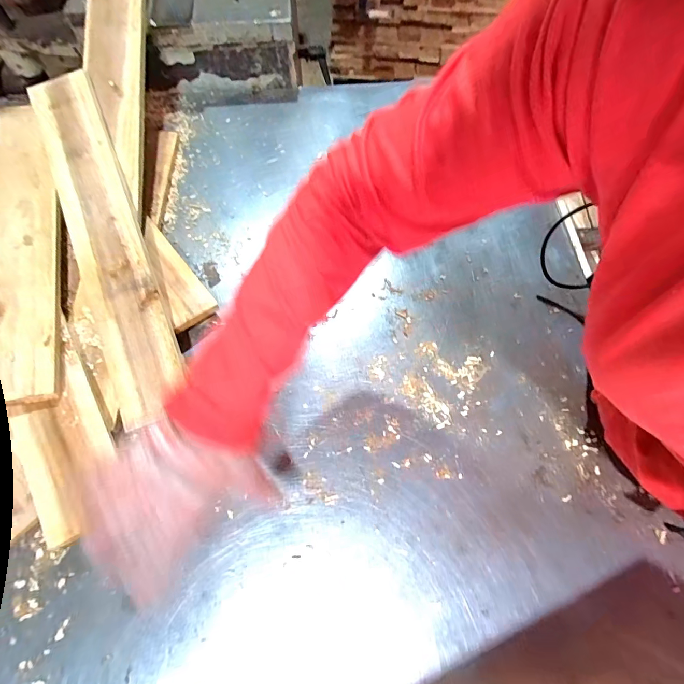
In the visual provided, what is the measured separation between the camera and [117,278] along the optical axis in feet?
1.525

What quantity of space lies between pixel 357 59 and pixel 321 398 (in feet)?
5.299

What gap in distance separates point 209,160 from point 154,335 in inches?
13.36

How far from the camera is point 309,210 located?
0.284 metres

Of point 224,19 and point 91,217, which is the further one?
point 224,19

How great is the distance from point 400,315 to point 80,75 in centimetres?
53.9

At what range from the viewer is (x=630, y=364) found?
20.9 centimetres

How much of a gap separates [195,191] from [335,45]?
1296mm

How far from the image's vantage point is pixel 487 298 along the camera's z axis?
52.6 centimetres

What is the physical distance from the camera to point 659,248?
7.09 inches

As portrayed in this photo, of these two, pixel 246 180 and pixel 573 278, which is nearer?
pixel 573 278

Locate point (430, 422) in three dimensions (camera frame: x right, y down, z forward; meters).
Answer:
(0.104, 0.094, 0.457)

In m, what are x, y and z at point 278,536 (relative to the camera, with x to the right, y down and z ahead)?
(-0.066, 0.202, 0.407)

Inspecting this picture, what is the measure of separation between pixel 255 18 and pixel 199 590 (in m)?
0.795

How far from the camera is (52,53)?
65.9cm

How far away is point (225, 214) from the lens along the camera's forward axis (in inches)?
22.98

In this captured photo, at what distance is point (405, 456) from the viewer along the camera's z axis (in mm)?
440

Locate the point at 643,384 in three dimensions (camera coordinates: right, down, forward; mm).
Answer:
(160, 23, 207)

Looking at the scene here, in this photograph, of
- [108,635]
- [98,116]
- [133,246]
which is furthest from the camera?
[98,116]

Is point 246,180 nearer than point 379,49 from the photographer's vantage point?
Yes

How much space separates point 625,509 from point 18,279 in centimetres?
73.1

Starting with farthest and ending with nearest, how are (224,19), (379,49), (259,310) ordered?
(379,49)
(224,19)
(259,310)

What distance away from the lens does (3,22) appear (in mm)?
650
